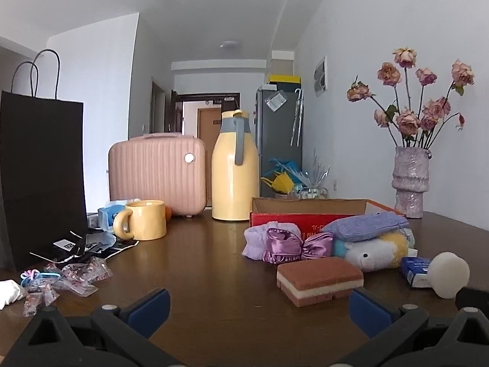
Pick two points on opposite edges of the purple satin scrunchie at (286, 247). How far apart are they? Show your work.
True size ≈ 10.4 cm
Edge pixels: (266, 245), (331, 251)
Size in pixels = √((331 - 266)² + (251 - 245)²) = 65 px
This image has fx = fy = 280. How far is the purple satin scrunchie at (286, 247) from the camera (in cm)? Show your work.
Depth = focal length × true size / size in pixels = 280 × 10.4 / 65 = 44.8 cm
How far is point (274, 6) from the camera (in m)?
2.40
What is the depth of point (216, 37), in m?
3.24
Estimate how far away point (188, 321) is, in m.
0.28
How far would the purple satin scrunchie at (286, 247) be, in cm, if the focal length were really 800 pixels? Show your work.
Depth = focal length × true size / size in pixels = 800 × 10.4 / 65 = 128.0 cm
